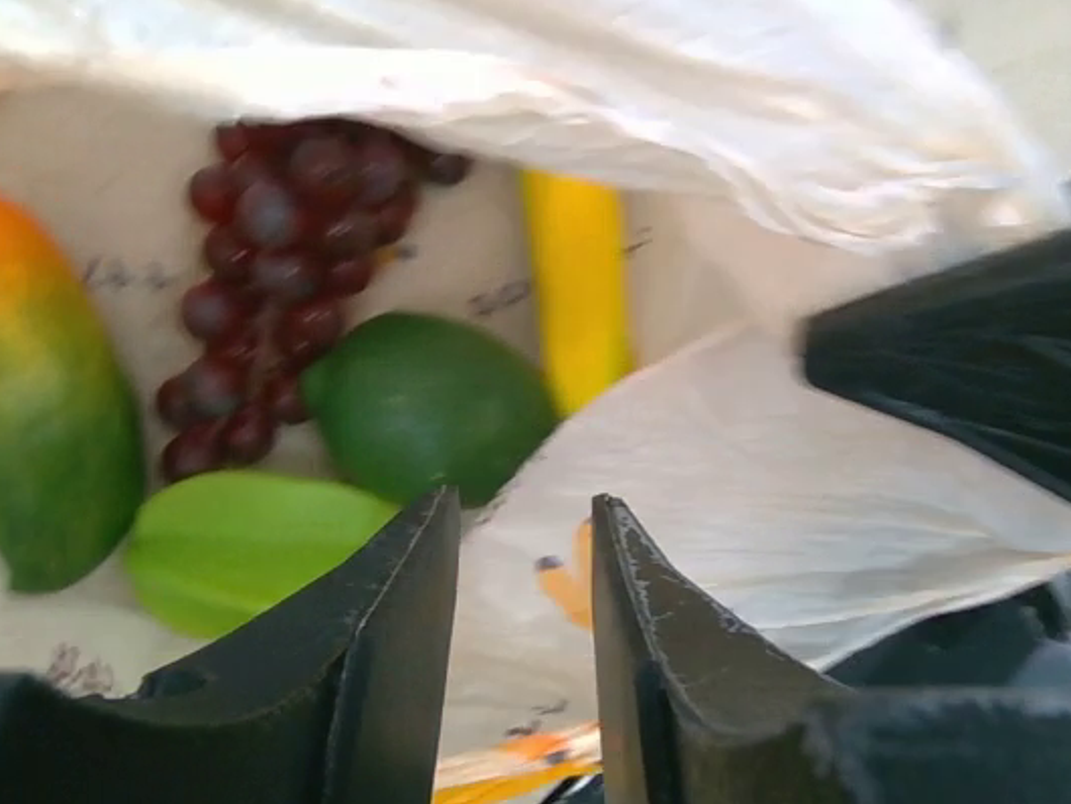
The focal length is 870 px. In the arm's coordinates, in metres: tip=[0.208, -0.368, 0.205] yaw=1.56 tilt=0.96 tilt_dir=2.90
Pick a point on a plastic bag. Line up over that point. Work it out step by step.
Plastic bag: at (629, 41)
Going straight down, the gripper lands at: (381, 473)
Offset right in the picture ≈ 0.004 m
Offset up in the picture ≈ 0.069 m
Picture right, in the arm's axes = (cos(yaw), sin(yaw)) = (cos(1.56), sin(1.56)) = (0.011, 1.000)
Picture up, in the arm's axes = (-sin(yaw), cos(yaw)) = (-1.000, 0.011)
Move = offset right × picture right + offset up × picture up = 0.004 × (0.011, 1.000) + 0.069 × (-1.000, 0.011) = (-0.069, 0.005) m
New position = tip + move = (0.208, -0.368) + (-0.069, 0.005) = (0.139, -0.363) m
Distance to move = √((-0.069)² + 0.005²) = 0.069 m
Already lined up (within 0.02 m)? 0.069 ≥ 0.02, so no
